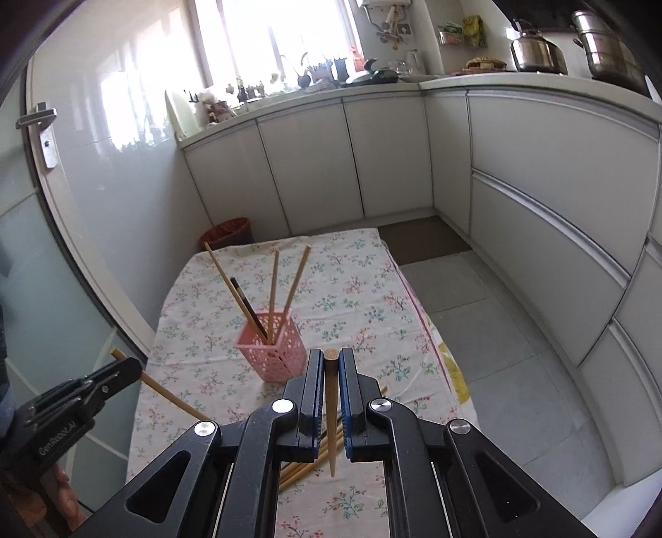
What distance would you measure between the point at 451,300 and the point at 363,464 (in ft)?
2.425

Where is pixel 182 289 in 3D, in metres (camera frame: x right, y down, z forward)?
(-0.434, -0.004, 0.648)

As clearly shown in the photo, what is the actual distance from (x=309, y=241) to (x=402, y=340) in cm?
42.9

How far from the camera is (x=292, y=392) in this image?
0.092m

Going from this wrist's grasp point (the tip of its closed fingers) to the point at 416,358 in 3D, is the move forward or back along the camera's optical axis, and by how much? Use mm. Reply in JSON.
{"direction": "forward", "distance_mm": 247}

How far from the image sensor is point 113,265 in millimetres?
516

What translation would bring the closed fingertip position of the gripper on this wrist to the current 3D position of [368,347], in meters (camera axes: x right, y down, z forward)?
(0.060, 0.058, 0.289)

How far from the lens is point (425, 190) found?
48.53 inches

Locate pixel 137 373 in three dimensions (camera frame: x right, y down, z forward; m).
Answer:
(-0.145, 0.061, 0.141)

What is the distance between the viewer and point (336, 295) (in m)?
0.537

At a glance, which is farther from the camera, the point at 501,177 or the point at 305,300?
the point at 501,177

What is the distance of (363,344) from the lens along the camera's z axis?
42.6cm

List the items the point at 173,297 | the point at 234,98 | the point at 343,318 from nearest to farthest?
1. the point at 343,318
2. the point at 173,297
3. the point at 234,98

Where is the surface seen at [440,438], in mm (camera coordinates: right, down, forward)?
(35, 47, 67)

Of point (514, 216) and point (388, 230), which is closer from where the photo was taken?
point (514, 216)

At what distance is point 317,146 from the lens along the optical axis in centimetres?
104.4

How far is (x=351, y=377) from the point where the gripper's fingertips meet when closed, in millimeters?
32

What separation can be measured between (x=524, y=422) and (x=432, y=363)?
1.460ft

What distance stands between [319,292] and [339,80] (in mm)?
1452

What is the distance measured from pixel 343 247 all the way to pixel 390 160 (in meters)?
0.736

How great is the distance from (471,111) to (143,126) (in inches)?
48.51

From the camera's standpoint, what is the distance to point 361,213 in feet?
4.236

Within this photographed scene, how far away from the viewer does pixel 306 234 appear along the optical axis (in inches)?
52.45

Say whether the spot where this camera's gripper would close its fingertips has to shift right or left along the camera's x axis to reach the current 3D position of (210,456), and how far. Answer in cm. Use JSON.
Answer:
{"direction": "left", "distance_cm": 3.6}

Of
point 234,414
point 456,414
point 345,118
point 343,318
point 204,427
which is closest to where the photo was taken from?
point 204,427

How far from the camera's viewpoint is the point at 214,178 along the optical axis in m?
1.073

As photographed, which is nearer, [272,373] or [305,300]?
[272,373]
